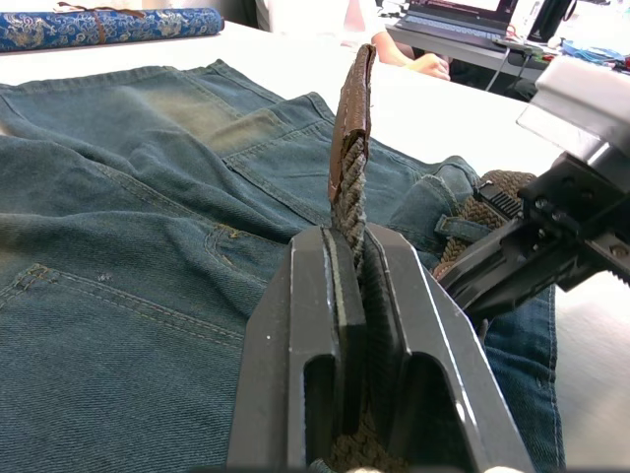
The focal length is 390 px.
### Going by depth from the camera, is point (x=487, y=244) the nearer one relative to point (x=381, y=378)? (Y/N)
N

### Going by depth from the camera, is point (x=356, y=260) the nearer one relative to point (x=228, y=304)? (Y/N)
Y

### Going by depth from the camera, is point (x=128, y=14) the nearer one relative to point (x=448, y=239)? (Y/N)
N

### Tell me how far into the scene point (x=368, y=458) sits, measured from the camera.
Approximately 2.8 inches.

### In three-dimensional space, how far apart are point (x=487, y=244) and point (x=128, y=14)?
The distance is about 24.5 inches.

